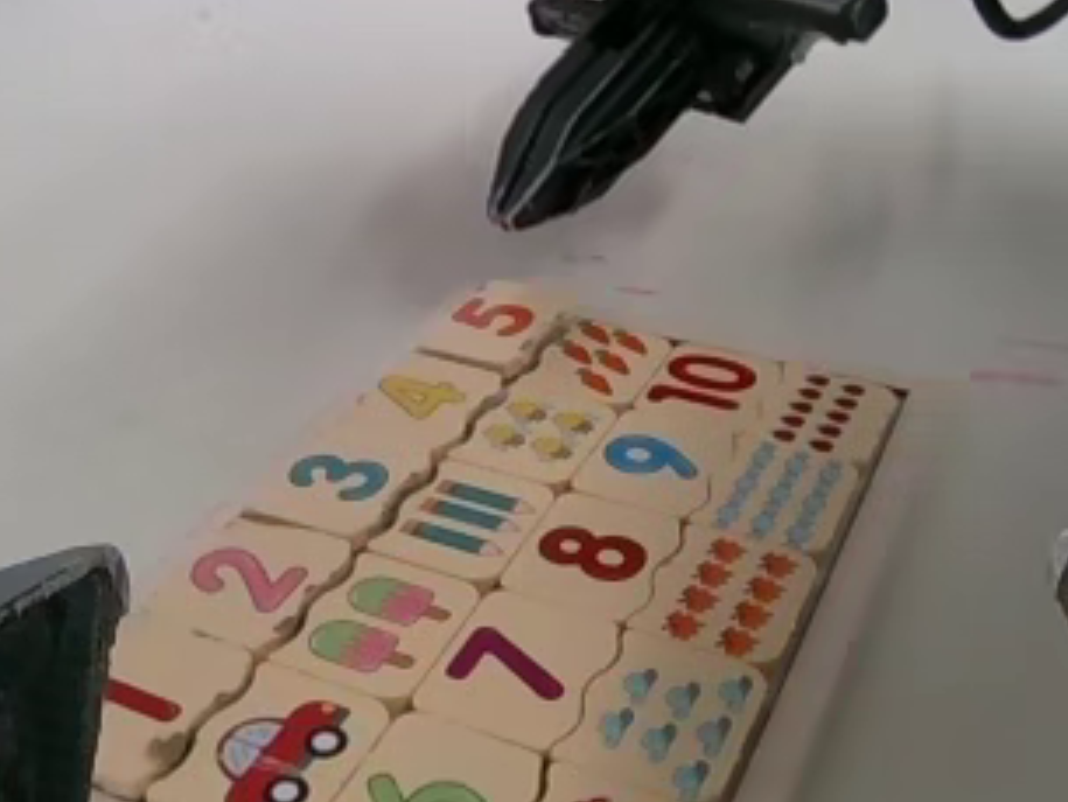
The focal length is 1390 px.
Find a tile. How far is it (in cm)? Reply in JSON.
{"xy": [439, 793], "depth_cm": 21.9}
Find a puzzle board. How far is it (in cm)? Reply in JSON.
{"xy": [470, 709], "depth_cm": 23.5}
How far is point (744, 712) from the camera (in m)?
0.235
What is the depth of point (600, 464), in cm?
29.9
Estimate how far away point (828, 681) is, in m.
0.245
